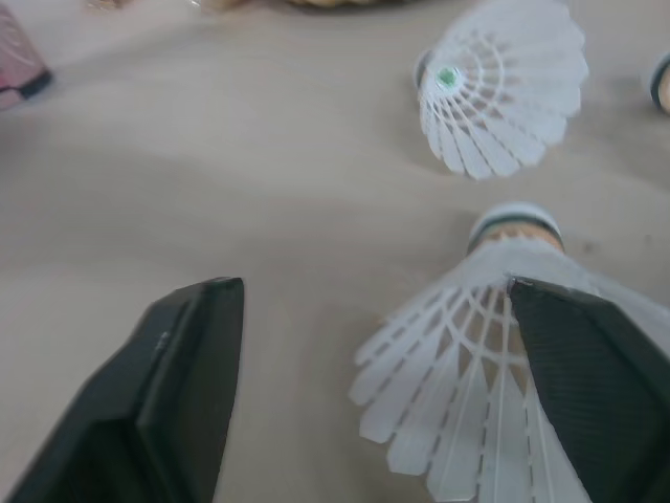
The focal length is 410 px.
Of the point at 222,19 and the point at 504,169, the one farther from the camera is the point at 222,19.
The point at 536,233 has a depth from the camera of 0.12 m.
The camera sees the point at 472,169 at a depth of 0.17 m.
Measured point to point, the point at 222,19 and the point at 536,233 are 0.37 m apart.
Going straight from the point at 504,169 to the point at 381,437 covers 0.12 m.
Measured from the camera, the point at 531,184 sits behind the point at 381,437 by 0.06 m.
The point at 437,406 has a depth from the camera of 0.11 m.
